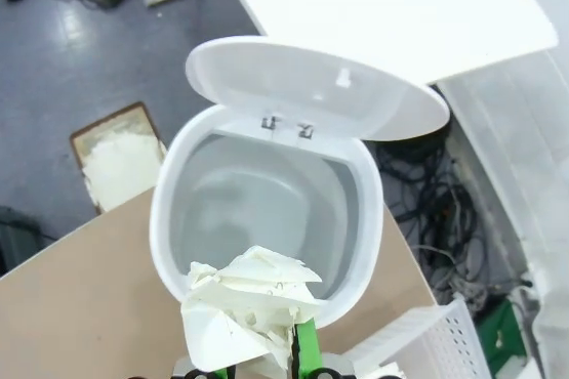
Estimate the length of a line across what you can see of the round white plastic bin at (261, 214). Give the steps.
Actual size ~ 13.0 cm
Edge pixels: (167, 155), (382, 209)
Size in pixels = sqrt((382 - 167)**2 + (209 - 155)**2) = 222 px
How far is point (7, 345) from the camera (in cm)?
28.3
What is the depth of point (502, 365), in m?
1.161
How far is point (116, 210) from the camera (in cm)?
32.1
